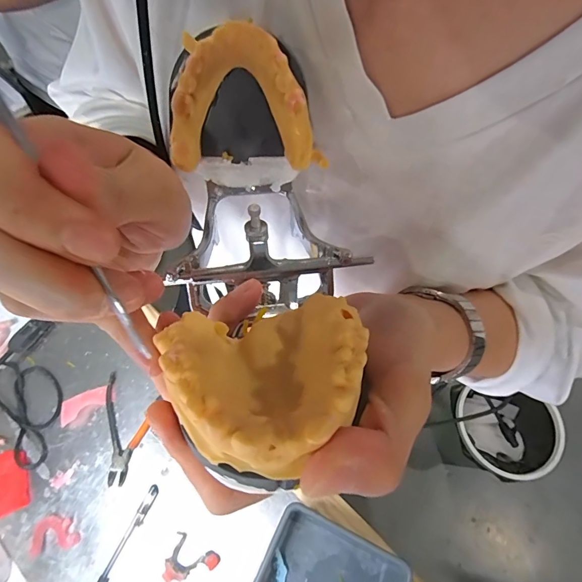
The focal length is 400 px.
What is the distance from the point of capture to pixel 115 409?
574mm

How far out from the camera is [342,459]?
0.377 feet

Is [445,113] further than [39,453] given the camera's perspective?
No

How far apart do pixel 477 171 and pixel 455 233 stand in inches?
1.28

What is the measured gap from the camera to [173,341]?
132 millimetres

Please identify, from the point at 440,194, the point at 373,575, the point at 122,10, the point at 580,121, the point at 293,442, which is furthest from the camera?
the point at 373,575

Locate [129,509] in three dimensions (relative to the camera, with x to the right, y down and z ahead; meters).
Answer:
(-0.208, 0.282, 0.515)

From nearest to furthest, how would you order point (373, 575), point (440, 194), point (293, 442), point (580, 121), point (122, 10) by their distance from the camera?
point (293, 442) → point (580, 121) → point (440, 194) → point (122, 10) → point (373, 575)

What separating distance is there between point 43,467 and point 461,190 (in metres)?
0.61

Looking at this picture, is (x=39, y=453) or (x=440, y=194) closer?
(x=440, y=194)

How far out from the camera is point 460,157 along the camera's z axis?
0.645ft

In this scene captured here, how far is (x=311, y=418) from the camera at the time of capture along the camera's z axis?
0.12 m

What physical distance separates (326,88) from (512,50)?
3.29 inches

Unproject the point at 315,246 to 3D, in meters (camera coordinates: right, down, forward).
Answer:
(0.013, -0.023, 0.212)

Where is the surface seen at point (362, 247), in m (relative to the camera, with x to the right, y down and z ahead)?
(0.043, -0.026, 0.239)

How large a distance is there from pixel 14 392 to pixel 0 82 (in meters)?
0.90

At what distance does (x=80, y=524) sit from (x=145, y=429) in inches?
5.19

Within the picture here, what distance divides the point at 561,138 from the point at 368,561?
0.53m

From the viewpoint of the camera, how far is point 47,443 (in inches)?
21.69

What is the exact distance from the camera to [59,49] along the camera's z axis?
97.2 centimetres

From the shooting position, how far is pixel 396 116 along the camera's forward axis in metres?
0.20

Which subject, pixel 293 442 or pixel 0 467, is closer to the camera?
pixel 293 442

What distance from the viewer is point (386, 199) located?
0.714 ft
